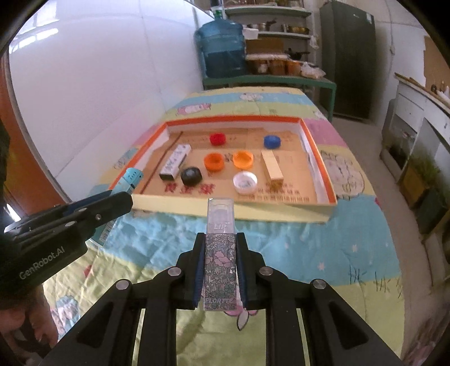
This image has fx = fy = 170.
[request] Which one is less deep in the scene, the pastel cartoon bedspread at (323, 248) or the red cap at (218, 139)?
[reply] pastel cartoon bedspread
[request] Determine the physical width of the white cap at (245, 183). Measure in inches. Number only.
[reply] 1.2
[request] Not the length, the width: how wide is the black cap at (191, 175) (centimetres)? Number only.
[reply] 2.9
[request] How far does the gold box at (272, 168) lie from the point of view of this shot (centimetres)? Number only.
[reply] 22.1
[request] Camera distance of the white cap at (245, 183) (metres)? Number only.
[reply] 0.224
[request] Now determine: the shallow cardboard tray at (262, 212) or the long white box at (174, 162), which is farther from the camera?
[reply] long white box
